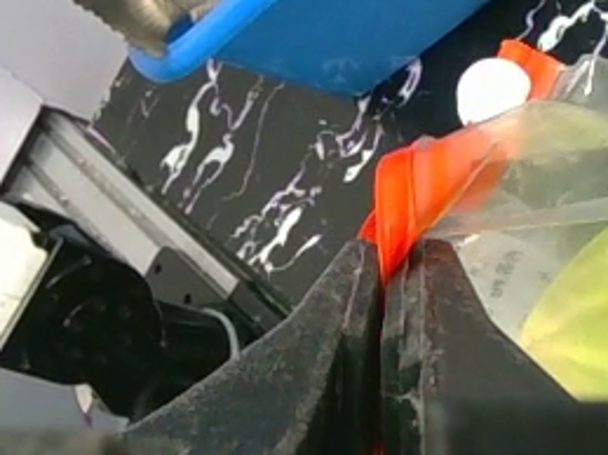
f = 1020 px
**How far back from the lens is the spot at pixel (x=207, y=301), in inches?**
~23.4 inches

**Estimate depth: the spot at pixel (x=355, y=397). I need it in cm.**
~11.3 centimetres

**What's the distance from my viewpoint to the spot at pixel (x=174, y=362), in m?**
~0.506 metres

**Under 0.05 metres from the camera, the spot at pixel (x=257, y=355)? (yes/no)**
no

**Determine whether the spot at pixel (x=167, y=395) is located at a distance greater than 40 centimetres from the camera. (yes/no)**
yes

